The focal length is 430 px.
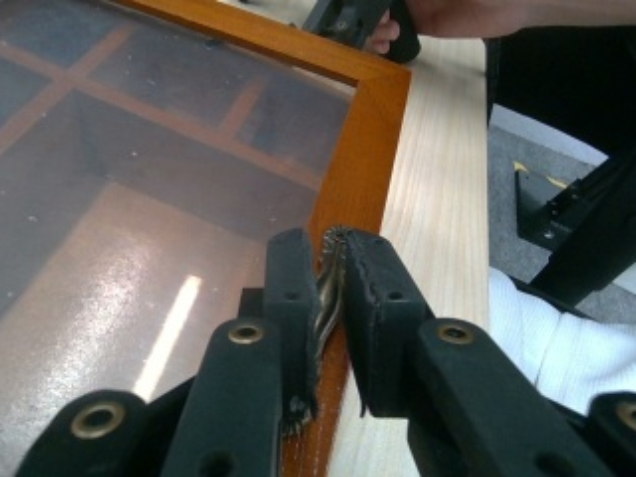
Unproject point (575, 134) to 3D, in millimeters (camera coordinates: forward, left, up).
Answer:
(1550, -882, 360)

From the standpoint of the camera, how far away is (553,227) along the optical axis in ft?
4.97

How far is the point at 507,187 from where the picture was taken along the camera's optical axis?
63.40 inches

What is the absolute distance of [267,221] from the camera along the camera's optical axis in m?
0.19

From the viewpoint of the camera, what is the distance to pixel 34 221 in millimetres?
167

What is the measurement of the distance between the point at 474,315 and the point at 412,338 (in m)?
0.18

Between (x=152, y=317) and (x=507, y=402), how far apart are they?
0.445 feet

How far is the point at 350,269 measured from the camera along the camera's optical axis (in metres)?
0.10

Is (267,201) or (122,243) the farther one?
(267,201)

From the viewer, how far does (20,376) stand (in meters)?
0.13

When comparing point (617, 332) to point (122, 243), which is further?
point (617, 332)

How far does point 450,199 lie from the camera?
11.22 inches

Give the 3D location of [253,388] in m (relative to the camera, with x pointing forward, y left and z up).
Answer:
(0.060, 0.009, -0.021)

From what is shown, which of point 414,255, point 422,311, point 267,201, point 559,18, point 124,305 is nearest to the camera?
point 422,311

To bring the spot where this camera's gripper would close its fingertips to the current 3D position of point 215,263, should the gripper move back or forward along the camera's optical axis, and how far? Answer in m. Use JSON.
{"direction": "forward", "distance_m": 0.064}

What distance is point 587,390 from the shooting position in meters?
0.31

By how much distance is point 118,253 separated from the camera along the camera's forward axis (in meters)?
0.17

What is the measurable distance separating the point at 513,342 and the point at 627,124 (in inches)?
57.10

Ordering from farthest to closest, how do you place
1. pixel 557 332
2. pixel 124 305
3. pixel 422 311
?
pixel 557 332
pixel 124 305
pixel 422 311

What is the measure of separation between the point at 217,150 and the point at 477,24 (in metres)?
0.22

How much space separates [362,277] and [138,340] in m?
0.11

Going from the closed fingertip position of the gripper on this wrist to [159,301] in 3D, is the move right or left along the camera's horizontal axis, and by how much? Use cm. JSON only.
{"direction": "left", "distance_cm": 6.3}

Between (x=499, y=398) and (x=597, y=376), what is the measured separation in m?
0.32

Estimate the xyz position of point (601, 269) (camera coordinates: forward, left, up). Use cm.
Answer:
(47.0, -29.3, -3.2)

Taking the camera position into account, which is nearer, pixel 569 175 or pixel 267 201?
pixel 267 201

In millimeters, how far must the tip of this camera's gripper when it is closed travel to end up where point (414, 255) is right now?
144

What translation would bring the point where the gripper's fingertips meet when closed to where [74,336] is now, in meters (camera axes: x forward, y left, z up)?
(0.034, 0.088, -0.028)
